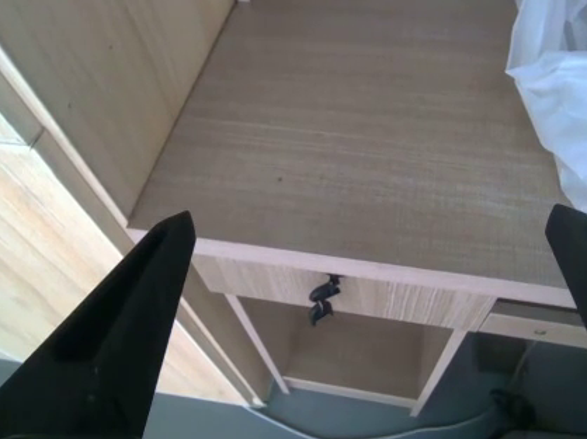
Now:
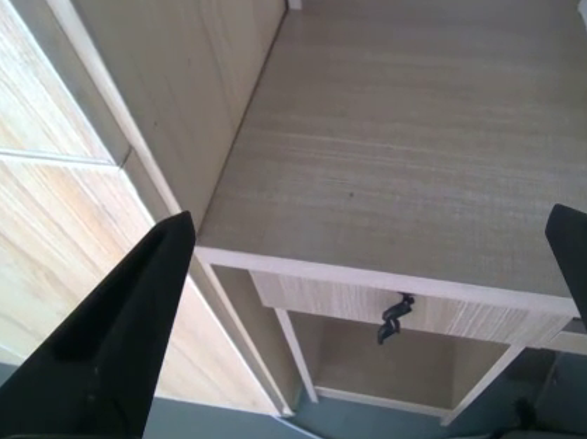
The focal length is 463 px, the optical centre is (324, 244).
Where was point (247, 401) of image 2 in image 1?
[214, 391]
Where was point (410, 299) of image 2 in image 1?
[336, 280]
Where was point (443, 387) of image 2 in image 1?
[409, 378]
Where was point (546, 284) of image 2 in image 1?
[464, 263]
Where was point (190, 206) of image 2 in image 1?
[119, 190]
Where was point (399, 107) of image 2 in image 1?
[335, 95]
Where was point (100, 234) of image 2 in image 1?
[30, 216]
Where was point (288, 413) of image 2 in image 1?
[259, 403]
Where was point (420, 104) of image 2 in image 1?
[356, 92]
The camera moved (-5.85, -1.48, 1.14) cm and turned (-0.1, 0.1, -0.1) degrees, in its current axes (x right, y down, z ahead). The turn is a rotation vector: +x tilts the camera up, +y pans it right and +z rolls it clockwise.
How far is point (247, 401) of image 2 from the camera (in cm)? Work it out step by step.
Same point in image 1: (214, 391)
Lens distortion: small
Without the rotation = (214, 391) rotated by (0.1, -0.1, 0.1) degrees = (213, 390)
Shift in x = 213 - 247 = -34 px
Pixels from centre = 213 - 324 = -111 px
Depth = (focal length * move right - pixels from centre * move ahead) / shift = (463 * (-5.85) - (-111) * 1.14) / (-34) = (-2708.55 - (-126.54)) / (-34) = -2582.01 / (-34) = 75.9 cm
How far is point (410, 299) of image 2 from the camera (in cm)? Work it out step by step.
Same point in image 1: (336, 280)
Lens distortion: small
Without the rotation = (336, 280) rotated by (0.1, -0.1, 0.1) degrees = (335, 279)
Shift in x = 335 - 410 = -75 px
Pixels from centre = 335 - 324 = 11 px
Depth = (focal length * move right - pixels from centre * move ahead) / shift = (463 * (-5.85) - 11 * 1.14) / (-75) = (-2708.55 - 12.54) / (-75) = -2721.09 / (-75) = 36.3 cm
